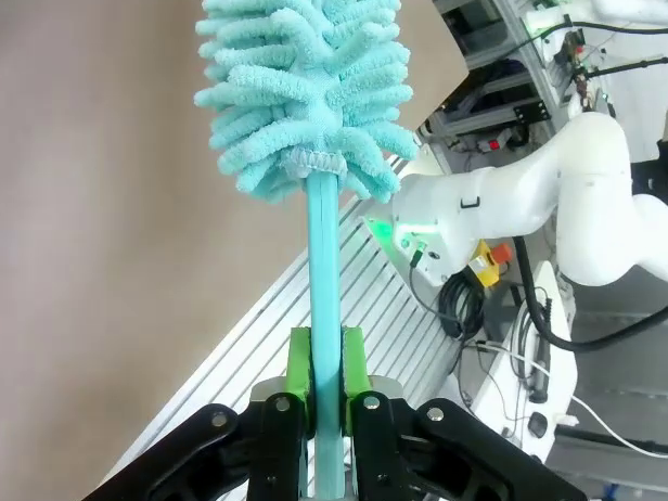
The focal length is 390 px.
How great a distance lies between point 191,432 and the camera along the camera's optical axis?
0.091 m

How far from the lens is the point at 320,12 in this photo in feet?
0.363

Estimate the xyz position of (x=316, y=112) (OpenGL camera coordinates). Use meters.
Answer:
(-0.005, 0.041, -0.111)

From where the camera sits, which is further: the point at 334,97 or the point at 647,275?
the point at 647,275

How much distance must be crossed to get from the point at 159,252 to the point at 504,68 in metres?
2.133

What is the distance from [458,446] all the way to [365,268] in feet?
1.858

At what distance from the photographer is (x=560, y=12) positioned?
3.645 ft

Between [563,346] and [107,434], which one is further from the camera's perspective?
[563,346]

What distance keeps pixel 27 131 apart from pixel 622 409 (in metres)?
2.868

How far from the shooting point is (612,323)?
2340mm

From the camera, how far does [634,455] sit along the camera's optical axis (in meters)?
1.594

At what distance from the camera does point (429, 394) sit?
0.759m

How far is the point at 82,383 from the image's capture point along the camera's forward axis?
0.881 ft

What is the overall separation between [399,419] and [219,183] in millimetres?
299

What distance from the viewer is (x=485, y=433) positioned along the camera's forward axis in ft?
0.295

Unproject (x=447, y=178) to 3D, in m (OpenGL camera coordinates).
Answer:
(0.185, 0.118, -0.619)

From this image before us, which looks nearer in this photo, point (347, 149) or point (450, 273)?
point (347, 149)

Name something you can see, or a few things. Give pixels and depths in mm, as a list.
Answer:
- brown table [92, 259]: 279 mm
- duster [303, 85]: 106 mm
